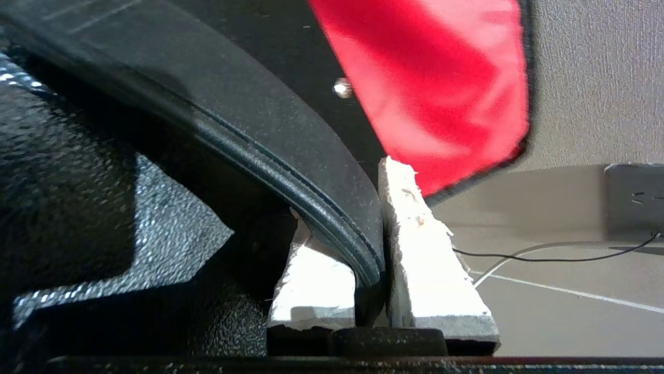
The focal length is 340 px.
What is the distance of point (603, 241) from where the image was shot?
38.4 cm

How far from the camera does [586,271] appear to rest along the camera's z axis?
0.45 metres

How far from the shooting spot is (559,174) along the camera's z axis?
0.33 metres

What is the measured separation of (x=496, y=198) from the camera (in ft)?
1.32

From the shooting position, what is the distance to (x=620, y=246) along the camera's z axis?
1.239 feet

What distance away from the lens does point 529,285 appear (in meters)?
0.56

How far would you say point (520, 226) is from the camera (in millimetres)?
431

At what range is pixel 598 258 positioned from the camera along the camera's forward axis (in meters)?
0.41

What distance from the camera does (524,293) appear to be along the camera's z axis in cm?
57.2
